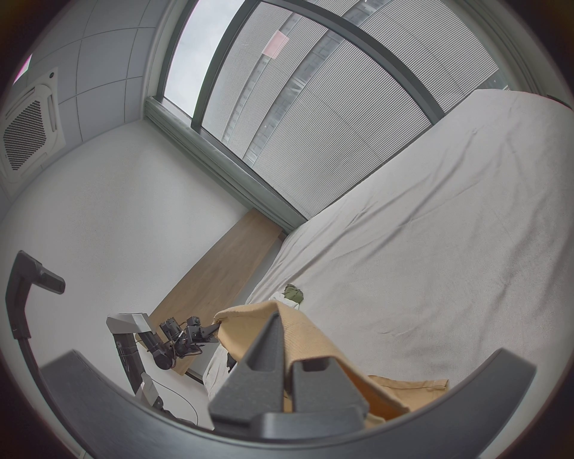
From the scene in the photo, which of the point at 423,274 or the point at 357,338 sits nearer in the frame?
the point at 423,274

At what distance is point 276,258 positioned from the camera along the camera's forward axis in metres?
1.311

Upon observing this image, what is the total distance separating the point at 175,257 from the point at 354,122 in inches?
64.87

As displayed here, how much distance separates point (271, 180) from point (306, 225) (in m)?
0.589

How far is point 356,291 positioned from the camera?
0.396 m

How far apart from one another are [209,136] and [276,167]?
85.0cm

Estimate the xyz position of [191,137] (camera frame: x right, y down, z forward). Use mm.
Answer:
(-962, -945, 1275)

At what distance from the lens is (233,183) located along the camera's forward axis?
1.450 metres

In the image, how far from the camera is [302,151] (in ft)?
3.926

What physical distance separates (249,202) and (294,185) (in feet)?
1.629

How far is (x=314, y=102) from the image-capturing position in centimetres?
92.1

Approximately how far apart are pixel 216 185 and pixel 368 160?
1.482m

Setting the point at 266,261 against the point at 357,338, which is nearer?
the point at 357,338

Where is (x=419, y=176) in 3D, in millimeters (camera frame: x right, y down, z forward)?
(515, -206, 461)

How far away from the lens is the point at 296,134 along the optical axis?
1.130 m

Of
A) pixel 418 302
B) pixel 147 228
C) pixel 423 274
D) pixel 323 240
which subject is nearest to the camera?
pixel 418 302

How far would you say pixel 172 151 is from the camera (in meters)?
1.413

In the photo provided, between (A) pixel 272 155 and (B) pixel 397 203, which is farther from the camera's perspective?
(A) pixel 272 155

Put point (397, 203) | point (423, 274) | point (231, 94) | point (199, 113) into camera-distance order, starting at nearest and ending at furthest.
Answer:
1. point (423, 274)
2. point (397, 203)
3. point (231, 94)
4. point (199, 113)

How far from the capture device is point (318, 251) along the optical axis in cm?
76.5

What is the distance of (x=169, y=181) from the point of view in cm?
125.5

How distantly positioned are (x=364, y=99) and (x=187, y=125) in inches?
65.53

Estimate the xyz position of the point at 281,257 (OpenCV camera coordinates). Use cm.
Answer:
(-4.2, 22.1, 123.4)
